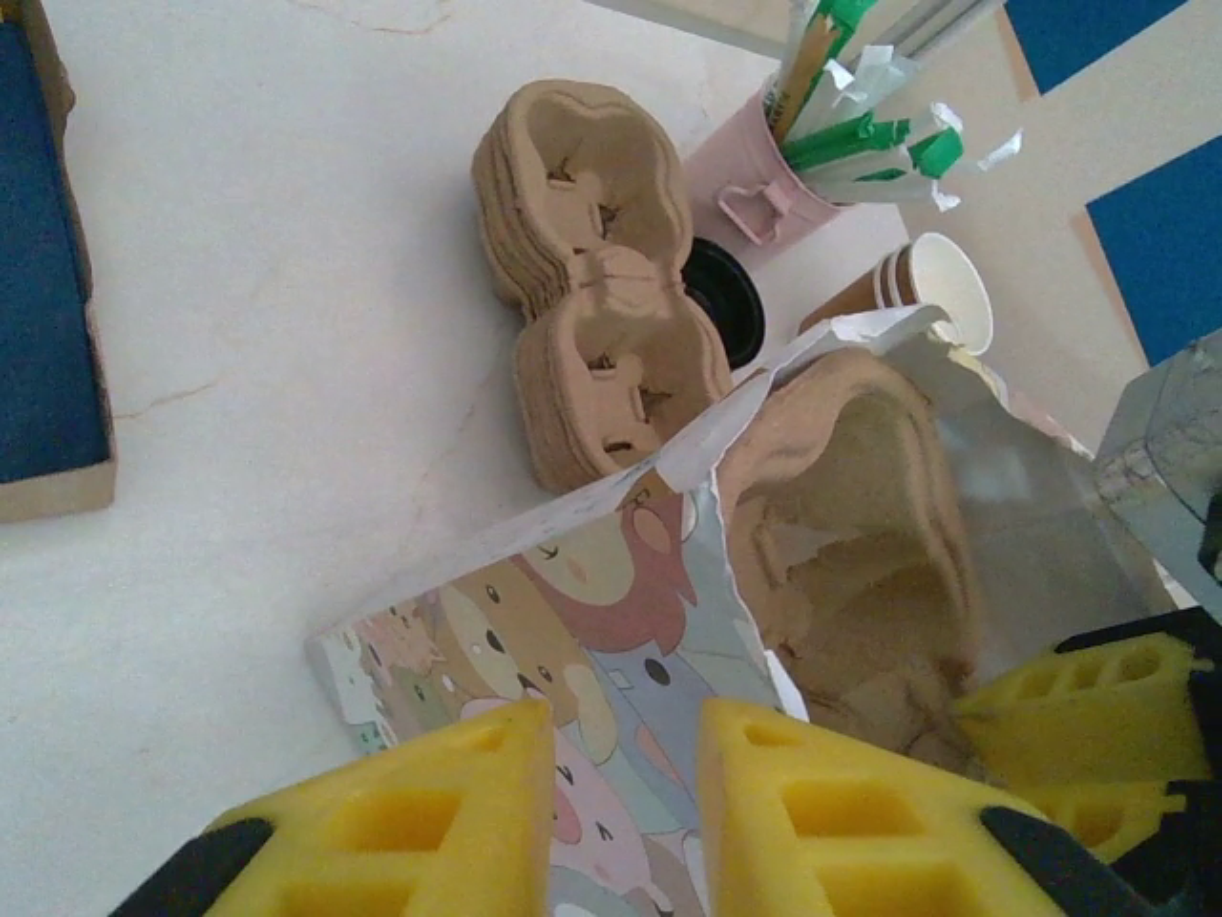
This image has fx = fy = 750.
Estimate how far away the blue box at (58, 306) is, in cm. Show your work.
True span: about 17.1 cm
Endpoints: (58, 54), (58, 514)
Span in pixels = 514 - 54 = 460 px
Depth = focal length * true span / span in pixels = 750 * 17.1 / 460 = 27.9 cm
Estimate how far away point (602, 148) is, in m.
0.408
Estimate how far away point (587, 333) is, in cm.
37.2
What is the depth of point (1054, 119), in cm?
67.9
